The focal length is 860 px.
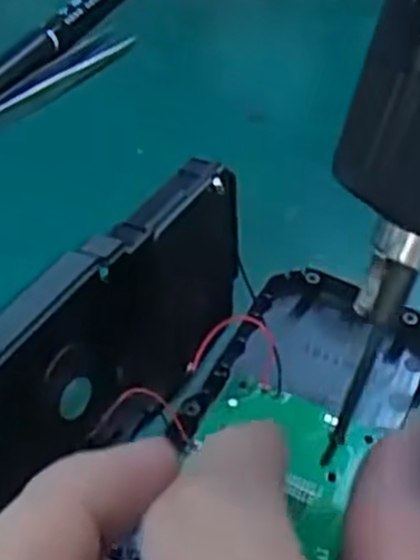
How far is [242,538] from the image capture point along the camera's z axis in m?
0.105

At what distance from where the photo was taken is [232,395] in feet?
0.725

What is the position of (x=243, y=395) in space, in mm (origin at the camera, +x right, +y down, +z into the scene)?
(9, 30, 222)

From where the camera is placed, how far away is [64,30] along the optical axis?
317mm

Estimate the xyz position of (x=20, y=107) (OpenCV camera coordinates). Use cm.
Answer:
(-6.2, -5.7, 29.3)

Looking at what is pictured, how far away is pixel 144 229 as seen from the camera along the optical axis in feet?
0.639

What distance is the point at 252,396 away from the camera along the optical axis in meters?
0.222

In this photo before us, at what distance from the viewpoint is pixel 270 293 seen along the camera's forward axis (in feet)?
0.824

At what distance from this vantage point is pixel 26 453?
7.24 inches

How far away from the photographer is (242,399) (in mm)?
221

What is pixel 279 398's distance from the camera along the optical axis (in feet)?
0.730
